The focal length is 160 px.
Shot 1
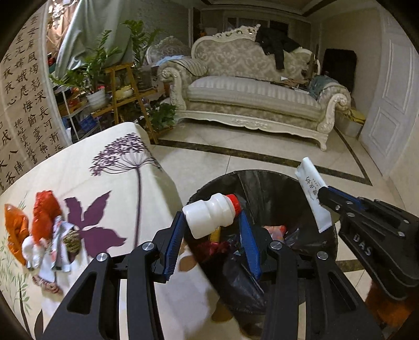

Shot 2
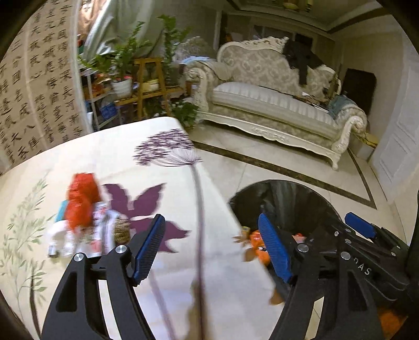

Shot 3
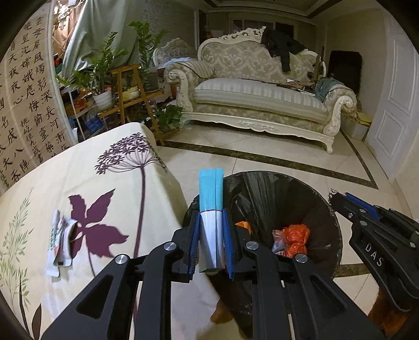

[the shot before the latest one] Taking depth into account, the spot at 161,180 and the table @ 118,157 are 4.3 inches apart.
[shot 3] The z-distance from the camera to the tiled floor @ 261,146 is 53.7 inches.
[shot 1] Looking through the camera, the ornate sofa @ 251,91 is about 48.5 inches away.
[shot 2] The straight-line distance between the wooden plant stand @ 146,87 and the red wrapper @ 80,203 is 44.7 inches.
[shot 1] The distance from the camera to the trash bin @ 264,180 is 13.0 inches.
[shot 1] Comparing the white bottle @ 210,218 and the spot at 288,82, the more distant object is the spot at 288,82.
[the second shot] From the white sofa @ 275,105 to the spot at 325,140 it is 24.0 inches.
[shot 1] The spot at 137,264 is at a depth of 2.4 inches.
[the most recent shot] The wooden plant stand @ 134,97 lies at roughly 39.2 inches from the camera.
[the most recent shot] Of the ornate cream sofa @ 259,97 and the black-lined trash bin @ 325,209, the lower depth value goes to the black-lined trash bin.
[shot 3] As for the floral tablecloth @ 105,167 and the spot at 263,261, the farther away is the floral tablecloth @ 105,167.
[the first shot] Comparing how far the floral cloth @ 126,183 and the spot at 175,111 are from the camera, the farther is the spot at 175,111.
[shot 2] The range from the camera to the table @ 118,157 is 9.9 inches.
